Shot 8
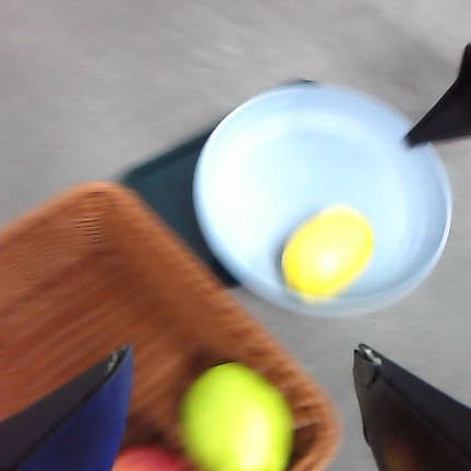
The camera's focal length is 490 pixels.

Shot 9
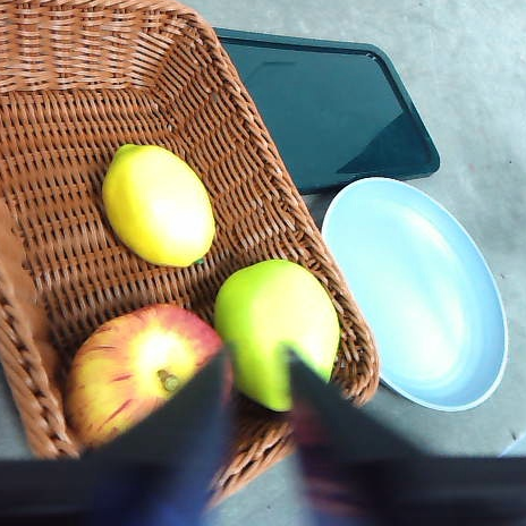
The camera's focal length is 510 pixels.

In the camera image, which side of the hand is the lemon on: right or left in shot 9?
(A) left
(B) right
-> (A)
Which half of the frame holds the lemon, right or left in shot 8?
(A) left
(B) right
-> (B)
